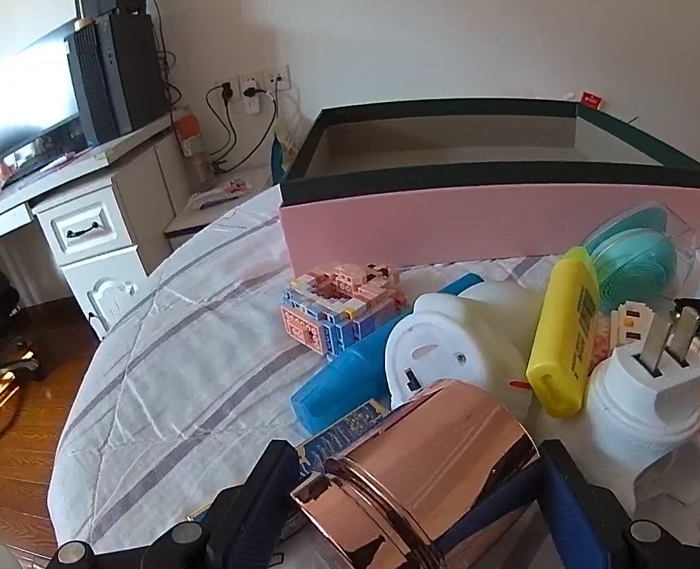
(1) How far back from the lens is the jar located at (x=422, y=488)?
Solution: Approximately 81 mm.
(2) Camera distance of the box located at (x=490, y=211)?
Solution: Approximately 228 mm.
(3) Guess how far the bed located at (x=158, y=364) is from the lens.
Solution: Approximately 201 mm.
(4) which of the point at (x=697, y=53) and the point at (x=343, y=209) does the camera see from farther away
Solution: The point at (x=697, y=53).
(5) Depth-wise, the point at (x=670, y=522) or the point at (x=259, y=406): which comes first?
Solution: The point at (x=670, y=522).
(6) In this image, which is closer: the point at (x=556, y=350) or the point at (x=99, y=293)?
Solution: The point at (x=556, y=350).
